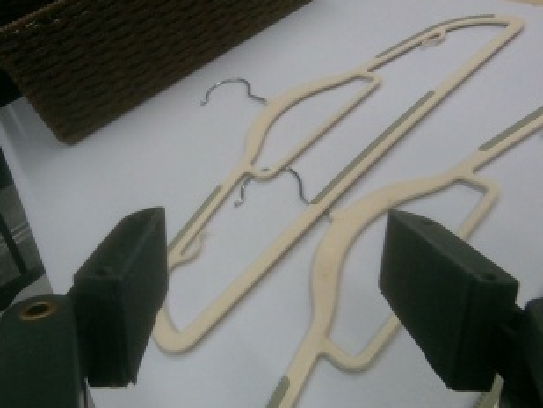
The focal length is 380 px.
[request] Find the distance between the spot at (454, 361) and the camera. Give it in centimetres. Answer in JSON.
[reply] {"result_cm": 7.5}
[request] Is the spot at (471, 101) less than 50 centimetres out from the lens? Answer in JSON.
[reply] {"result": true}
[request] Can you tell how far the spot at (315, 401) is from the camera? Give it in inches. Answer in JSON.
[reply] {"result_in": 7.5}
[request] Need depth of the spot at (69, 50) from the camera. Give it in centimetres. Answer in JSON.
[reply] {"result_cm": 34.4}
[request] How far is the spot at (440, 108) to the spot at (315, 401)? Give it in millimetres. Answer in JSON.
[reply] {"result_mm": 244}
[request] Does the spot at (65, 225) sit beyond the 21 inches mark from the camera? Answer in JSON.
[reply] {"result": false}
